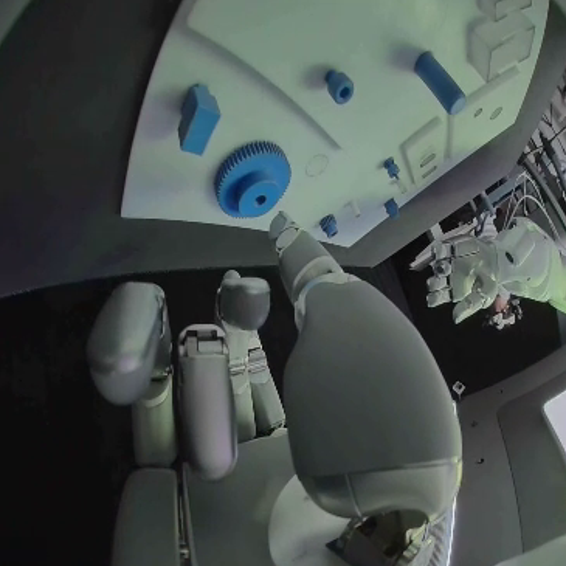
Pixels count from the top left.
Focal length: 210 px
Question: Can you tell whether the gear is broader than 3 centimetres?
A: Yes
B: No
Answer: A

